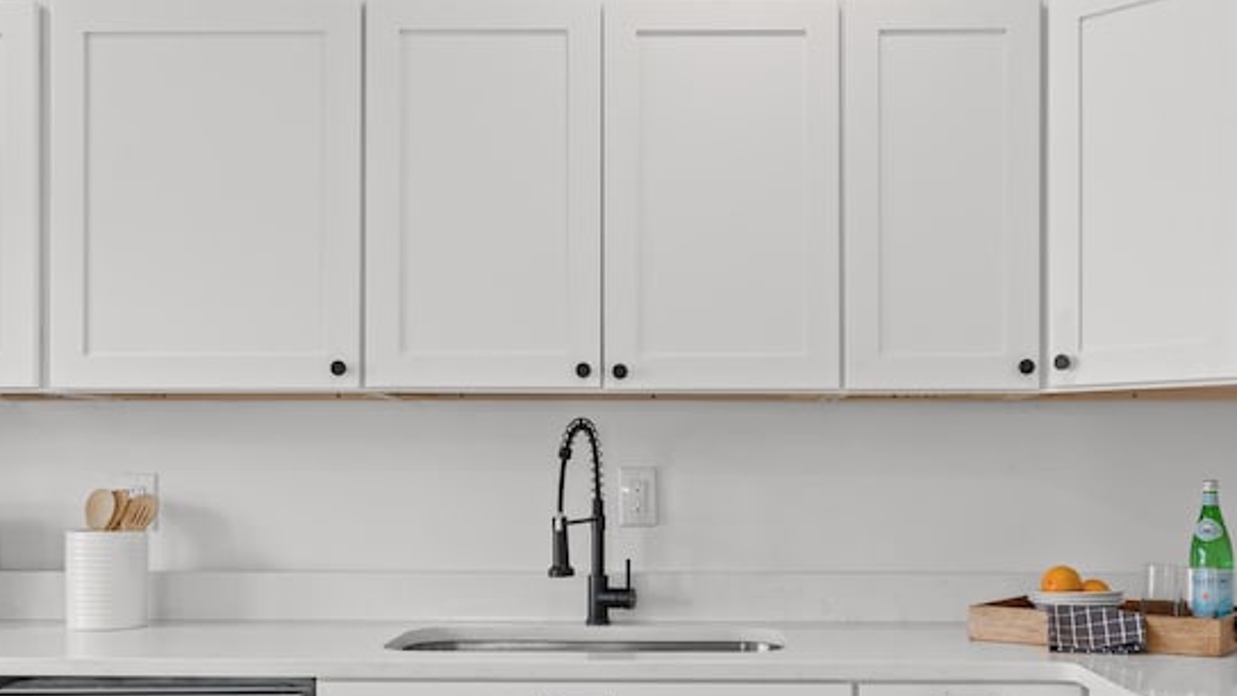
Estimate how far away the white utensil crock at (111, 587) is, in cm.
239.6
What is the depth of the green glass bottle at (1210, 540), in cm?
218.0
